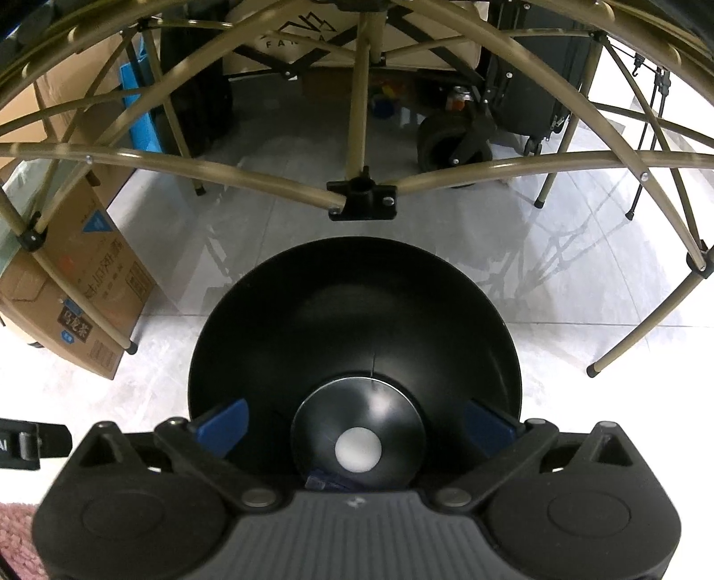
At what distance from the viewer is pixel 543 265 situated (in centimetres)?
59.5

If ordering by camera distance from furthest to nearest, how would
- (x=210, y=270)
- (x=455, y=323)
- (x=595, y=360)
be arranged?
(x=210, y=270) → (x=595, y=360) → (x=455, y=323)

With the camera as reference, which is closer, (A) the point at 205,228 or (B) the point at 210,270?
(B) the point at 210,270

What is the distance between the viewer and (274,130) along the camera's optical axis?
854 millimetres

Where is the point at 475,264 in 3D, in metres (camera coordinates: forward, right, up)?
(0.591, 0.219, 0.108)

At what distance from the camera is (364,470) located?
0.398 meters

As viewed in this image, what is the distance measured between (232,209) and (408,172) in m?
0.420

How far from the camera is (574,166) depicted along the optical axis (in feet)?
0.580

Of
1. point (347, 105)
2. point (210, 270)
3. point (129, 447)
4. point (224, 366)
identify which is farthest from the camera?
point (347, 105)

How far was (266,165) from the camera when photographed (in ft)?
2.474

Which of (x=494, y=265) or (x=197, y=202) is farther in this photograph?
(x=197, y=202)

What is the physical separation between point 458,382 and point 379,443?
6.85 inches

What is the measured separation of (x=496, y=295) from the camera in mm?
559

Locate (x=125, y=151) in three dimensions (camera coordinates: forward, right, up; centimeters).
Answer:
(16.7, -16.4, 12.1)

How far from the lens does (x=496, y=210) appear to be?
0.671 metres

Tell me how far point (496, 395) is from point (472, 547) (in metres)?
0.196

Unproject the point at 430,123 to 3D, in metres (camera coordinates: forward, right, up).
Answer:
(0.616, 0.157, 0.431)

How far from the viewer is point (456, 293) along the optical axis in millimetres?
246

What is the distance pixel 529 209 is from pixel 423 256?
60.2 centimetres

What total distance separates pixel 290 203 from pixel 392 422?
19.74 inches

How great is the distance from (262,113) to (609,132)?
3.606 feet

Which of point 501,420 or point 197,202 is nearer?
point 501,420

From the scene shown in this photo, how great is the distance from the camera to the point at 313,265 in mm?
260
